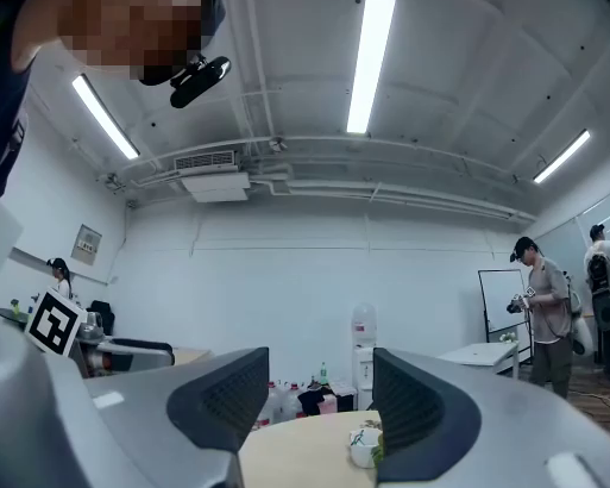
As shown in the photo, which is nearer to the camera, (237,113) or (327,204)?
(237,113)

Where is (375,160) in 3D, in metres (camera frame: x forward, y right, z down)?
(2.264, 0.935, -1.166)

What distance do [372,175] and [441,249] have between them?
160.3 centimetres

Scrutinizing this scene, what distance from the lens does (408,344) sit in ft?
6.018

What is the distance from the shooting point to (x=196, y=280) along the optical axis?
2.305 m

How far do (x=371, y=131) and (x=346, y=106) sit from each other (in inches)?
23.83

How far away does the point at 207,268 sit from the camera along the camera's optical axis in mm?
2372

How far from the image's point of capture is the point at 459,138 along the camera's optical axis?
6.962 ft

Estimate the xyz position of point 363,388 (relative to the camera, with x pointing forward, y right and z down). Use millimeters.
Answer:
(1439, 575, 1471)

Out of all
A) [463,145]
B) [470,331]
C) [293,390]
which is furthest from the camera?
[463,145]

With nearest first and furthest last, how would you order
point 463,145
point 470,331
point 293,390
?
point 293,390 → point 470,331 → point 463,145

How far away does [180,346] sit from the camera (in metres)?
1.862

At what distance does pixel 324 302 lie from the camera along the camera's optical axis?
6.938 feet

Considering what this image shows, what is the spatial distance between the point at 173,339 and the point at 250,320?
1.184 metres

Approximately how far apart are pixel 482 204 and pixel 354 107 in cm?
248.0

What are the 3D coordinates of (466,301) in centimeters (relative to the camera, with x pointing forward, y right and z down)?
(199.1, 240.3, 81.7)

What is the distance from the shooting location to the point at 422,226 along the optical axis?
252.0cm

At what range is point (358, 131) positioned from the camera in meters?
1.510

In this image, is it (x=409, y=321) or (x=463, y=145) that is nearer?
(x=409, y=321)

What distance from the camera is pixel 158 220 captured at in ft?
9.073

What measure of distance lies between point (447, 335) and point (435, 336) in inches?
8.26

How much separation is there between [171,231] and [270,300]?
2.057 m
